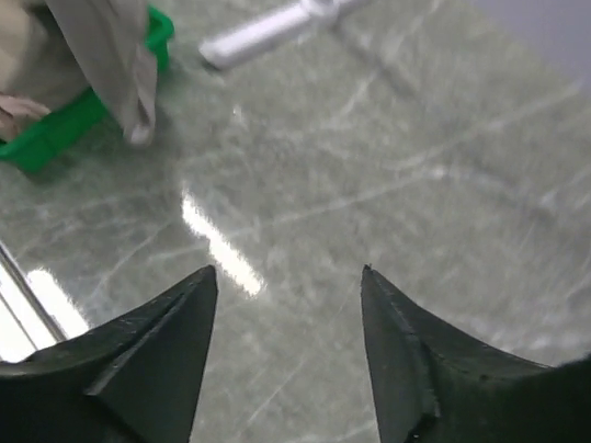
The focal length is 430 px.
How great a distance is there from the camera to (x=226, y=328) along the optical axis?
435 millimetres

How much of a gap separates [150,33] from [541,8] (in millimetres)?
522

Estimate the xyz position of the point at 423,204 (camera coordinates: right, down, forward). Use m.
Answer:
(0.152, -0.020, 0.508)

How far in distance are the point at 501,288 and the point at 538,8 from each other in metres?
0.403

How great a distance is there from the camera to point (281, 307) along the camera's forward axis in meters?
0.447

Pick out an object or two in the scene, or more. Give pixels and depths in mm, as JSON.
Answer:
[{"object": "underwear", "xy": [108, 41], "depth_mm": 365}]

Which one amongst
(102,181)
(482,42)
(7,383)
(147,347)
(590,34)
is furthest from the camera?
(482,42)

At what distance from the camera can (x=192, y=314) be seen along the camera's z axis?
119 mm

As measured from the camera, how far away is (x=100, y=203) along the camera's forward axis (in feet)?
1.564

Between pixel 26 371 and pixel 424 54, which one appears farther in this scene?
pixel 424 54

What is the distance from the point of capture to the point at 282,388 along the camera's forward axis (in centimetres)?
41.6

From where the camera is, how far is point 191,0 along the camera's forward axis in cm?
60.7

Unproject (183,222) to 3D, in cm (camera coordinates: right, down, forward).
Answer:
(-12.3, 0.1, 47.6)

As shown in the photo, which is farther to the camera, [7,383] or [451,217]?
[451,217]

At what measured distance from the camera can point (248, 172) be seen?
50.6 cm

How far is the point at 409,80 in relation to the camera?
581 mm

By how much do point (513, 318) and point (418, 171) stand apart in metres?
0.199

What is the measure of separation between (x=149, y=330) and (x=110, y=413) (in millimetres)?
23
